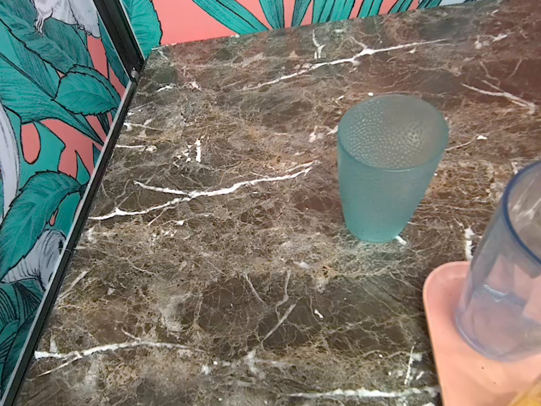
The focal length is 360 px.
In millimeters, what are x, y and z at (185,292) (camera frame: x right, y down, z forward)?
(-90, 88, 362)

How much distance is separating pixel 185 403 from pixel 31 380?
165 millimetres

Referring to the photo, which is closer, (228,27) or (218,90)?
(218,90)

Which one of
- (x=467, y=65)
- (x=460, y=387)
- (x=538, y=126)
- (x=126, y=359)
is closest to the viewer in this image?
(x=460, y=387)

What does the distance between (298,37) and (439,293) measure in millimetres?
424

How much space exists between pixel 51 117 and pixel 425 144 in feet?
1.471

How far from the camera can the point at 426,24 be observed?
1.852 feet

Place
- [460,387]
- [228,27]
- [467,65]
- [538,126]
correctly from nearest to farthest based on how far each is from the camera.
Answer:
[460,387] → [538,126] → [467,65] → [228,27]

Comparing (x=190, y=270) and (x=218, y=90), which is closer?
(x=190, y=270)

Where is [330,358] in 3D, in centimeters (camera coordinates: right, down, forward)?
(5.0, 12.6, 31.3)

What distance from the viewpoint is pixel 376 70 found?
1.716ft

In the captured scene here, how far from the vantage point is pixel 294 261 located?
0.371m

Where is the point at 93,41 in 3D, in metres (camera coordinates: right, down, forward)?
(-0.288, -0.241, 0.568)

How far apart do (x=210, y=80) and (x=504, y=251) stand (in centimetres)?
46.1

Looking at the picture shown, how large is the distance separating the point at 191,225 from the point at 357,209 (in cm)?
18.7

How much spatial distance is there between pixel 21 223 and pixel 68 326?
0.451 feet

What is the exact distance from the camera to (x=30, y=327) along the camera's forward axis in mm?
407

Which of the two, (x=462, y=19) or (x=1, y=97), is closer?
(x=1, y=97)

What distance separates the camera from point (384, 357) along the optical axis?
0.310 metres

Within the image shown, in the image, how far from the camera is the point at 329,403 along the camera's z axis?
29.2 centimetres

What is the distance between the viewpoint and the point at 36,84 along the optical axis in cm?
43.3

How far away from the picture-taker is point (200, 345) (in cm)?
32.9

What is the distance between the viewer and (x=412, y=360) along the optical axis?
0.306 meters
